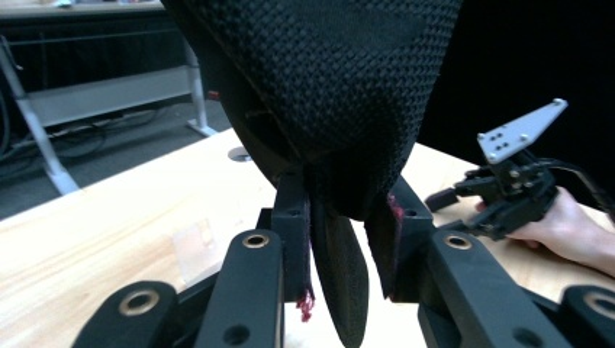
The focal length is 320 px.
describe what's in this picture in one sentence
a black gripper pinches a dark textured fabric above a light wooden table, while a person's hand is by another black device with a pale plate on the right.
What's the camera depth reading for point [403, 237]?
7.7 centimeters
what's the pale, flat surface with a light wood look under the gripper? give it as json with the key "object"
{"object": "table"}
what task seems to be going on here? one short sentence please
a gripper is holding up a piece of dark fabric, maybe to move or fold it.
